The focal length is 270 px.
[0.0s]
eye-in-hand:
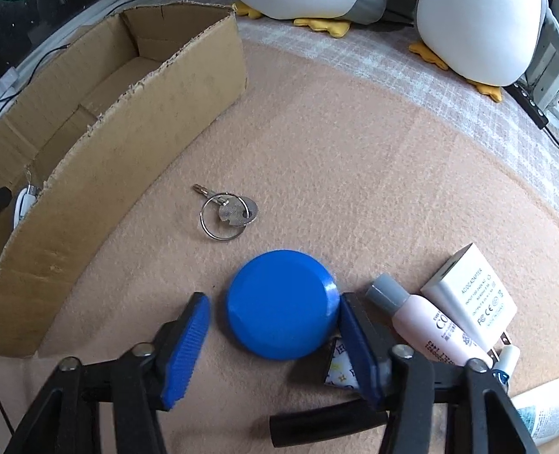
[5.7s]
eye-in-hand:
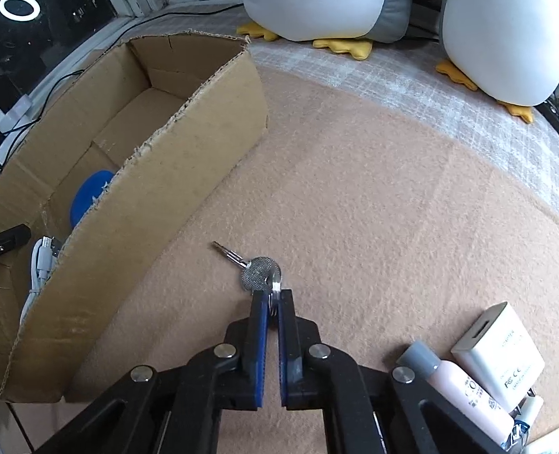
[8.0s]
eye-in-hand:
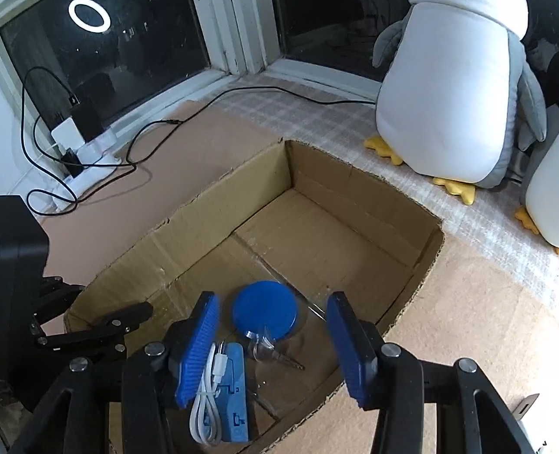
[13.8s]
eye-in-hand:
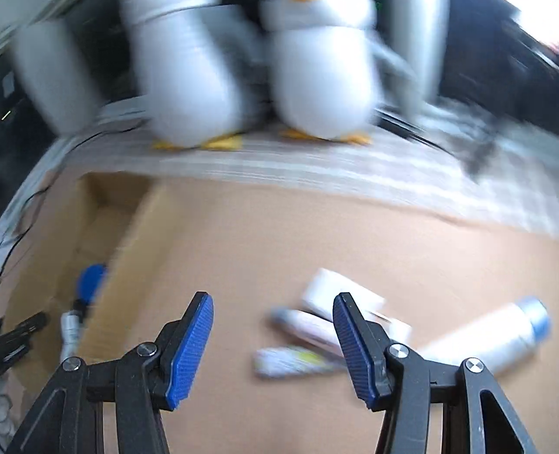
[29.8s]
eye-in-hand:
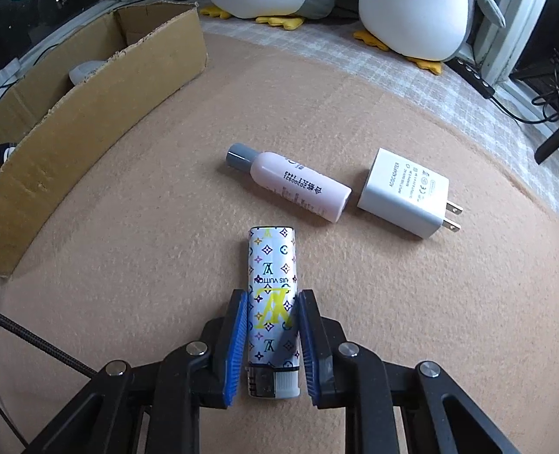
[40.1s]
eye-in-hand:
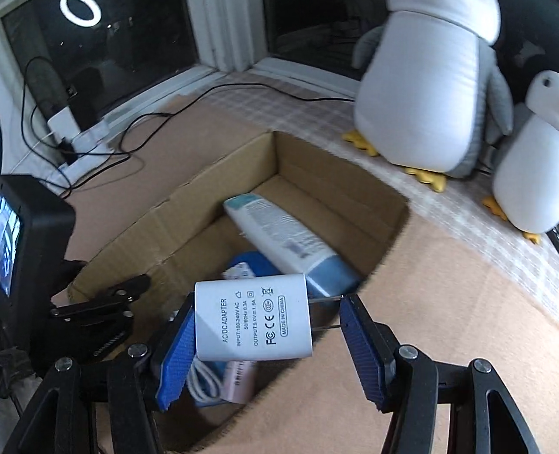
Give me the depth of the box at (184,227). approx. 0.254m
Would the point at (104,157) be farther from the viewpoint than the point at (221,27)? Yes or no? no
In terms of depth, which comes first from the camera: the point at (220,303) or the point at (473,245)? the point at (220,303)
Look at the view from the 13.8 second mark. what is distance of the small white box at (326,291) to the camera approx. 0.206m
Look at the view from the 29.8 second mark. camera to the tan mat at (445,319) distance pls approx. 0.123m
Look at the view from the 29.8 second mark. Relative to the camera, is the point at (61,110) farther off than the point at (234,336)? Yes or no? yes
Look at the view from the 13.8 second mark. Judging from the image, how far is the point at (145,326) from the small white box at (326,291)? approx. 0.180m
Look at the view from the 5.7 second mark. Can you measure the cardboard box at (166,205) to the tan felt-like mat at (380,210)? approx. 0.112m
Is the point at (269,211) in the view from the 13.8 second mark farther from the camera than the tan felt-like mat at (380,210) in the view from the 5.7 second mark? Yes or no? yes
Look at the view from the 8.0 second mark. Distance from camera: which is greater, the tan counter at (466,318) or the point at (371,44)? the point at (371,44)
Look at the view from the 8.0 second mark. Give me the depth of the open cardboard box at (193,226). approx. 0.222m
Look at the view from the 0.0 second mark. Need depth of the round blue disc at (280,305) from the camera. approx. 0.109m
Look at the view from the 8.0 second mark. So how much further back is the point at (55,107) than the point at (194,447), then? approx. 0.138m
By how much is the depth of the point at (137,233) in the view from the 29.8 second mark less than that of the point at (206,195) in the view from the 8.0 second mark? 0.073m
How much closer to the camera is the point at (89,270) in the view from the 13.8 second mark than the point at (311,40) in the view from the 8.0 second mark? 0.169m
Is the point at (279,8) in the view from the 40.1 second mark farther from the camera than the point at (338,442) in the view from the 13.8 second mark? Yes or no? yes
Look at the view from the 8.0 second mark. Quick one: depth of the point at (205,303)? approx. 0.105m
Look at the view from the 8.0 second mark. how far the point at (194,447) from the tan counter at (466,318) approx. 0.245m
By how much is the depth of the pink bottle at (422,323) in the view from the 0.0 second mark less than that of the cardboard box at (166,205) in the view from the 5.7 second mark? 0.028m
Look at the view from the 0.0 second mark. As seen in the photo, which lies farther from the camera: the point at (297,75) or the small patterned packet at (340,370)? the point at (297,75)
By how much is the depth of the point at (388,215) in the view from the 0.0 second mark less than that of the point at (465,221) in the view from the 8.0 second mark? 0.101m
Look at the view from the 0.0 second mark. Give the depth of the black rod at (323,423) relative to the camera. approx. 0.092m
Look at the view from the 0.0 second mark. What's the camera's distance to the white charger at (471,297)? approx. 0.098m
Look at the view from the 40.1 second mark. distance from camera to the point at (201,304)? approx. 0.103m
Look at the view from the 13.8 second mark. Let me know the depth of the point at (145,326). approx. 0.233m
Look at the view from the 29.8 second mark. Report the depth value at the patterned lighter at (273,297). approx. 0.116m
